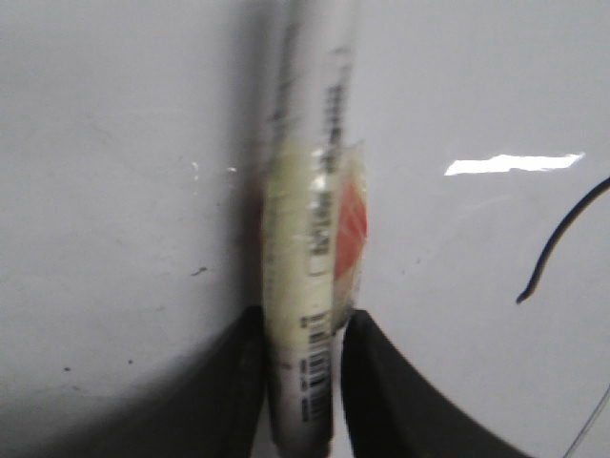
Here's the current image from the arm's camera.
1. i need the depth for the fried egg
fried egg not found
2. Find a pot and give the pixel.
not in this picture
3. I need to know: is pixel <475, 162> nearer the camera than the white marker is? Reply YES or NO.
NO
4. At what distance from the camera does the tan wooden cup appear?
tan wooden cup not visible
